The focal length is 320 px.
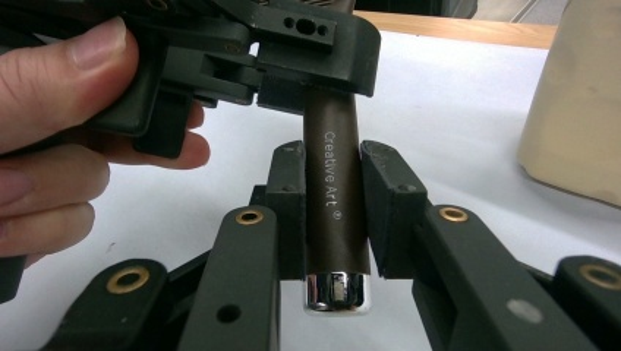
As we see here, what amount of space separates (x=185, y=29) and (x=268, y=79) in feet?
0.16

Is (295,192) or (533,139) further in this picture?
(533,139)

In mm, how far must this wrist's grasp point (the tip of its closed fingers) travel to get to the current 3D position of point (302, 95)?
45

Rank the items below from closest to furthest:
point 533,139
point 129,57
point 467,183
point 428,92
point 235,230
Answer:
point 235,230 → point 129,57 → point 533,139 → point 467,183 → point 428,92

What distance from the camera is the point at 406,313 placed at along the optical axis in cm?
15.7

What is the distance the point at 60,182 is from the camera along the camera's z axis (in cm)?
10.4

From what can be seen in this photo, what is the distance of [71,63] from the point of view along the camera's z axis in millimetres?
83

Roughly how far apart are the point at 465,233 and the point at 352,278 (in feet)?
0.10

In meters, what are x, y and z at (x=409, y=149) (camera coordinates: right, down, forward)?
(0.074, -0.019, 0.236)

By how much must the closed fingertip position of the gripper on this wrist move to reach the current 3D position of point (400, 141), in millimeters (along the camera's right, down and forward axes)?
(61, -33, 133)

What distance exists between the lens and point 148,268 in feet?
0.19

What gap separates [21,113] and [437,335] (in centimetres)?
11.4

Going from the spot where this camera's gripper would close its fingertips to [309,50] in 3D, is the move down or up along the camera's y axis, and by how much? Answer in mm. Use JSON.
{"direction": "up", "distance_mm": 42}

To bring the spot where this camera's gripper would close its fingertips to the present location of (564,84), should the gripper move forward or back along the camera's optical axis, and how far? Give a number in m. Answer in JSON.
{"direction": "forward", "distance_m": 0.034}

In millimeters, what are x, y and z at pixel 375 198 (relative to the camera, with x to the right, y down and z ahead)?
(17, 6, 83)

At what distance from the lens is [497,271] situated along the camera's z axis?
5.4cm

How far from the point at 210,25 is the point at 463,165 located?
188mm

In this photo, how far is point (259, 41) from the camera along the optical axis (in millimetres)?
92

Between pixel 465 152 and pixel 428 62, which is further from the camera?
pixel 428 62

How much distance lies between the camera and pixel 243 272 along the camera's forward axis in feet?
0.18

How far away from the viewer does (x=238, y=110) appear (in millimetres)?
316

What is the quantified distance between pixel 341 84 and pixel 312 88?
0.02 metres

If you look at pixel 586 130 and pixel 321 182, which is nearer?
pixel 321 182

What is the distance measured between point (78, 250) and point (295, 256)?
221 millimetres

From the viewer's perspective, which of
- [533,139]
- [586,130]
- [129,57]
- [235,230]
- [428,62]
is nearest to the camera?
[235,230]

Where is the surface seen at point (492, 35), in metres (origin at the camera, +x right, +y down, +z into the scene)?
(0.204, -0.156, 0.353)

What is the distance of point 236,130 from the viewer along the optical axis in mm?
293
